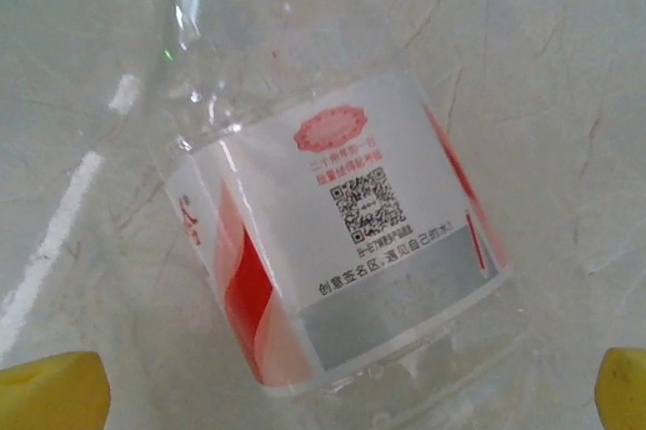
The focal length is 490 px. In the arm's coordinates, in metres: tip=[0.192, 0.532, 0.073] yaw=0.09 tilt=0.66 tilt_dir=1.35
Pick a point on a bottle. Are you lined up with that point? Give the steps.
Bottle: at (320, 191)
Going straight down, the gripper lands at: (351, 378)
Error right in the picture ≈ -0.007 m
Error up in the picture ≈ 0.034 m
Picture right, in the arm's axes = (cos(yaw), sin(yaw)) = (cos(0.09), sin(0.09)) = (0.996, 0.090)
Picture up, in the arm's axes = (-sin(yaw), cos(yaw)) = (-0.090, 0.996)
Move = error right · picture right + error up · picture up = -0.007 · (0.996, 0.090) + 0.034 · (-0.090, 0.996) = (-0.010, 0.033) m
Target = tip + move = (0.192, 0.532) + (-0.010, 0.033) = (0.182, 0.565) m
Length of the move = √((-0.010)² + 0.033²) = 0.034 m
Lined up (within 0.02 m)? 0.034 ≥ 0.02, so no
